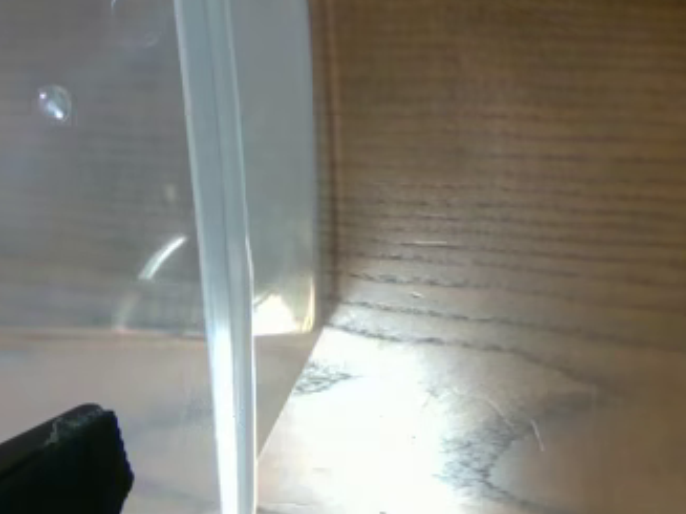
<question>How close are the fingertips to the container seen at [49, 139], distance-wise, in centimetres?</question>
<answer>The container seen at [49, 139] is 19.0 cm away.</answer>
